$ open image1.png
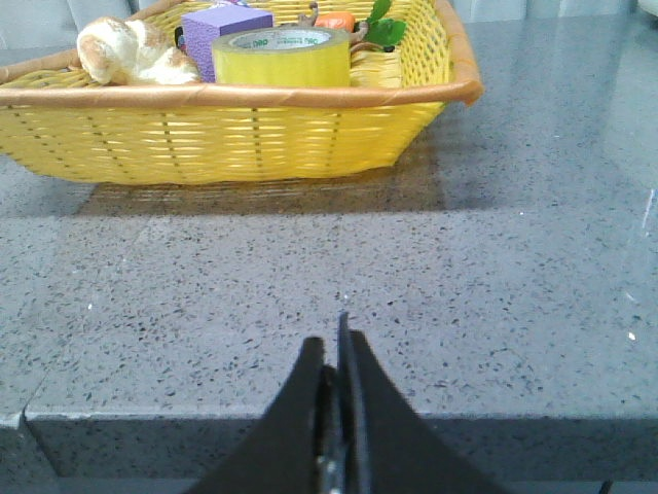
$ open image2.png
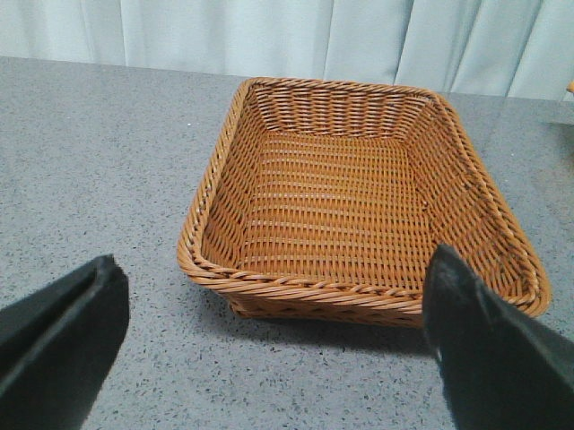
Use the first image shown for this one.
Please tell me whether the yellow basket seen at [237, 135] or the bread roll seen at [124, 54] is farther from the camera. the bread roll
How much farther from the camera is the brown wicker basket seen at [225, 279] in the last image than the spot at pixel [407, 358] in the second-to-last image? 6.9 cm
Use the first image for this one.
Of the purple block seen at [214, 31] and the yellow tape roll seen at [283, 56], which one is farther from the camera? the purple block
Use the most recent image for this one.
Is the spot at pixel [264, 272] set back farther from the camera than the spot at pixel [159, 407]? yep
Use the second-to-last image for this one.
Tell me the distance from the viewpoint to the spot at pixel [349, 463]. 9.1 cm
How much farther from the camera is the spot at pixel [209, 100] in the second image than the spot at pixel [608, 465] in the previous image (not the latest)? 44.6 cm
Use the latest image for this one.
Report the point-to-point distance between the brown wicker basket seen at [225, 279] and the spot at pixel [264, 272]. 8.7 cm
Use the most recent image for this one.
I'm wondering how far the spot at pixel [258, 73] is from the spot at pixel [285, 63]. 4.7 cm
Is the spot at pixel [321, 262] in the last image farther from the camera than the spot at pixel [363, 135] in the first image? yep
